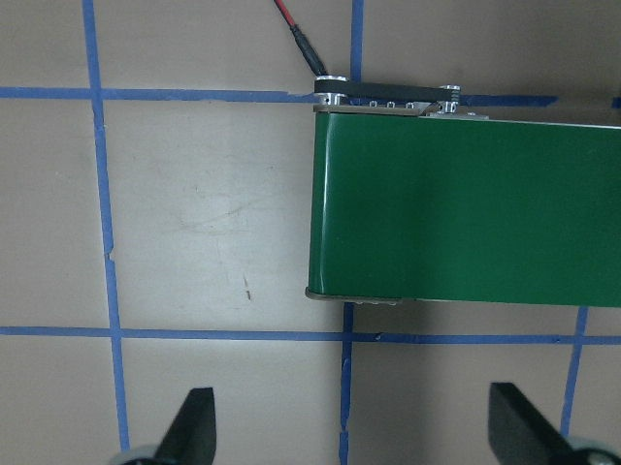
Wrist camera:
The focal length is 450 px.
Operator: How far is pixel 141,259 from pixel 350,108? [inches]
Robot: 10
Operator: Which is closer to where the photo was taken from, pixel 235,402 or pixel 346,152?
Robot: pixel 346,152
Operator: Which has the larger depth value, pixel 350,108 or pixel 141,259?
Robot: pixel 141,259
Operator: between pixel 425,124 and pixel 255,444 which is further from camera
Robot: pixel 255,444
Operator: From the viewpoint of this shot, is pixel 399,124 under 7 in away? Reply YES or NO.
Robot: NO.
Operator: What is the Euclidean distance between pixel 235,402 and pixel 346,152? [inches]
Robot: 12
